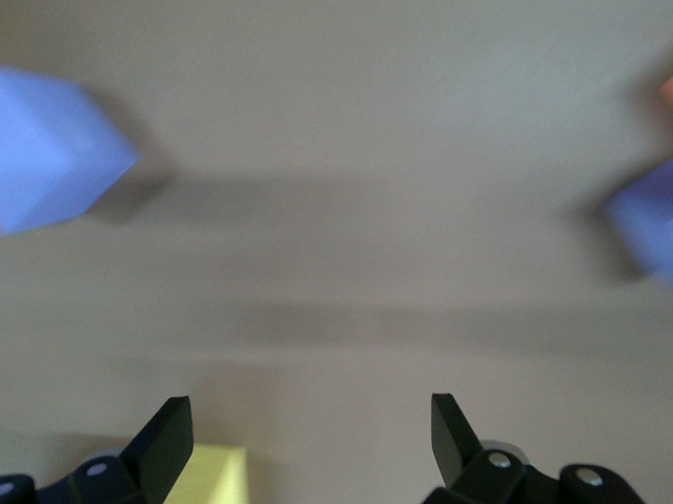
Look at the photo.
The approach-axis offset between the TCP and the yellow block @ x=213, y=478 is 102 millimeters.
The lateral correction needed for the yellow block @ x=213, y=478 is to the left.
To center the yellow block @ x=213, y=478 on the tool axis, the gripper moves 74 millimeters left and 107 millimeters down.
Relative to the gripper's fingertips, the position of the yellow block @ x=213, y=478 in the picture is lower.
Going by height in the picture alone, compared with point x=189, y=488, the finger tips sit higher.
